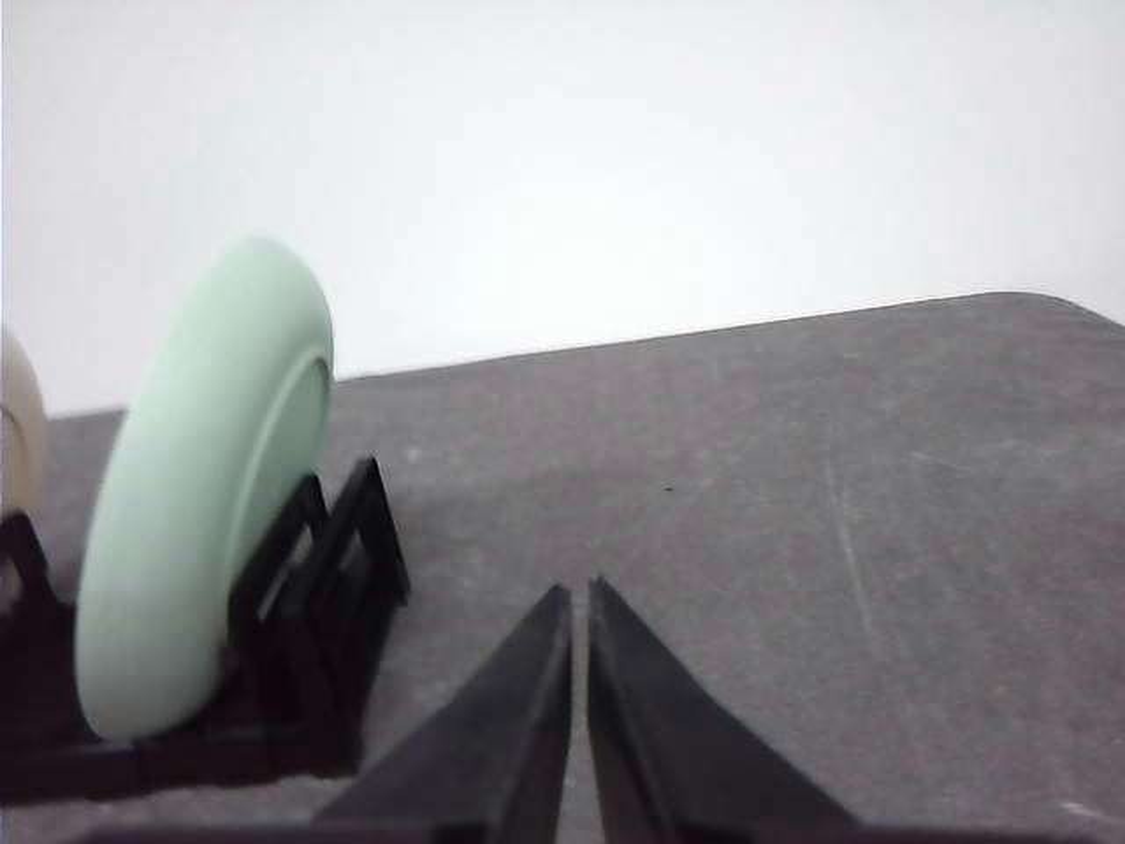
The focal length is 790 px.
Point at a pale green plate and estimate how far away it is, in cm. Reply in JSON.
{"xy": [220, 435], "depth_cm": 25.2}
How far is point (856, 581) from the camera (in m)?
0.375
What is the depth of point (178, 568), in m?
0.247
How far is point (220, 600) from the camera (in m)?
0.273
